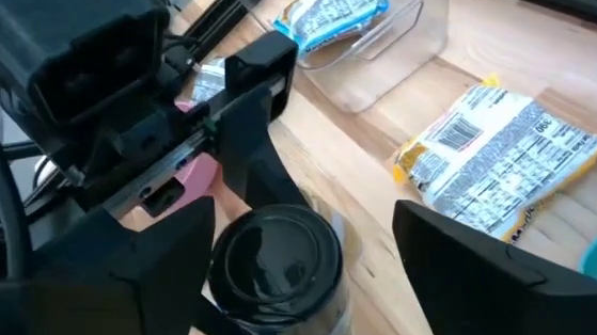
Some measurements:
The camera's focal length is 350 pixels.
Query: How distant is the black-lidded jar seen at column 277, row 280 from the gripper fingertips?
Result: Around 0.9 in.
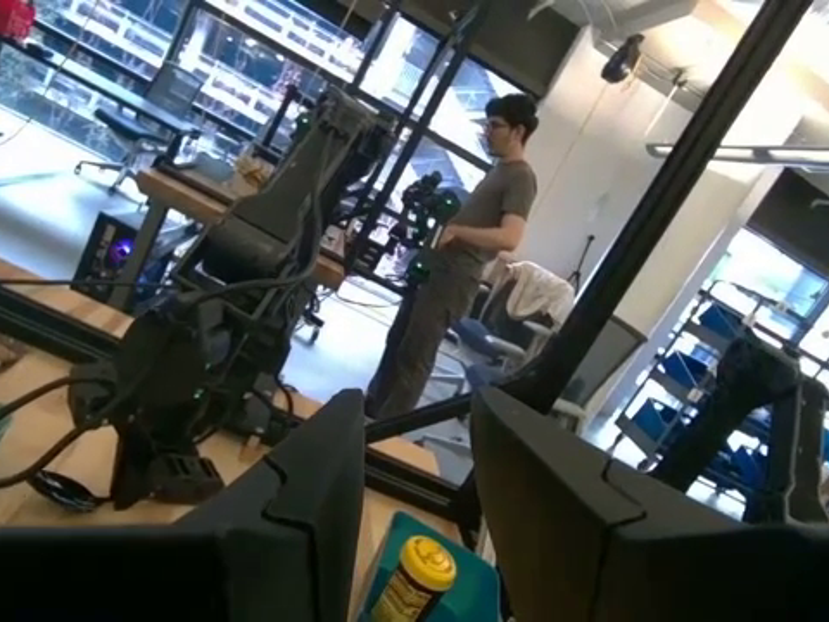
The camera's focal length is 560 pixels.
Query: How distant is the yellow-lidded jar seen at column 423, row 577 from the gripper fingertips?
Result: Around 15.7 in.
